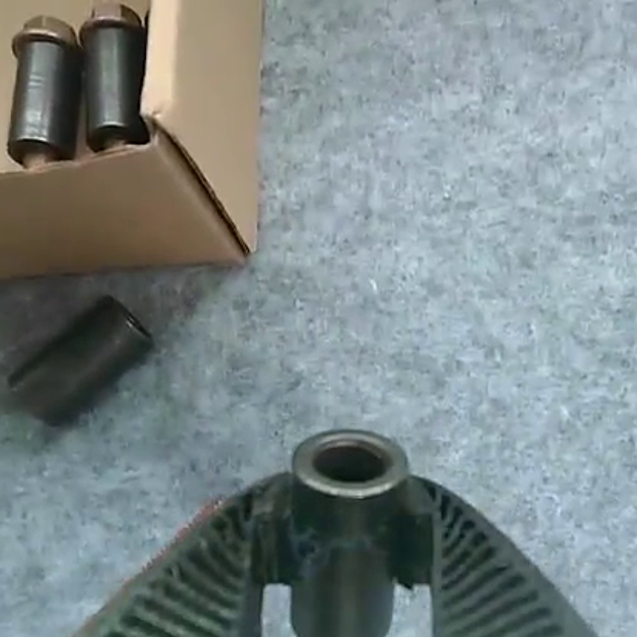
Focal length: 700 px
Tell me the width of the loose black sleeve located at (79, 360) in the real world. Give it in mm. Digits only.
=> 19
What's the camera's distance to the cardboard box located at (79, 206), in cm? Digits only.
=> 15.6
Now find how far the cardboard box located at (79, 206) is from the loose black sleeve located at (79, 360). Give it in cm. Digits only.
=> 4.3
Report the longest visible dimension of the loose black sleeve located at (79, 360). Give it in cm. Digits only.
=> 3.6
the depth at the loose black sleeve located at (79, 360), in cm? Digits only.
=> 18.0
